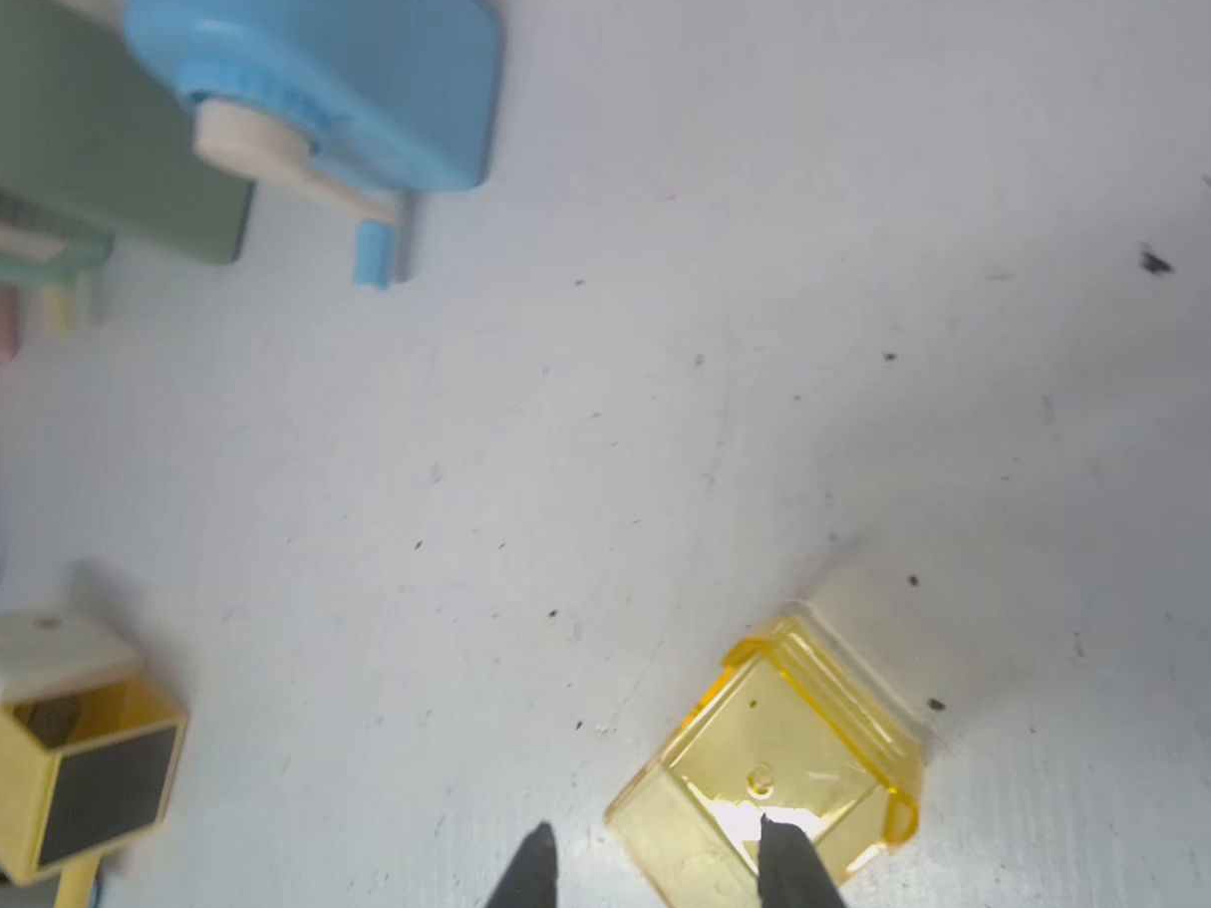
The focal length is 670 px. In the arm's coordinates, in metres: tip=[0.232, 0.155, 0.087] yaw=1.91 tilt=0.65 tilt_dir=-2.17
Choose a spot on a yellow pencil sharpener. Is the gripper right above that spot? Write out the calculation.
Yellow pencil sharpener: at (60, 753)
Where the gripper would land: (745, 704)
Gap right in the image ~ -0.214 m
Gap up in the image ~ -0.032 m
Image right, in the arm's axes = (cos(yaw), sin(yaw)) = (cos(1.91), sin(1.91)) = (-0.333, 0.943)
Image up, in the arm's axes = (-sin(yaw), cos(yaw)) = (-0.943, -0.333)
Move = gap right * image right + gap up * image up = -0.214 * (-0.333, 0.943) + (-0.032) * (-0.943, -0.333) = (0.101, -0.191) m
New position = tip + move = (0.232, 0.155) + (0.101, -0.191) = (0.333, -0.036) m
Length of the move = sqrt(0.101**2 + (-0.191)**2) = 0.216 m
Lined up (within 0.02 m)? 0.216 >= 0.02, so no
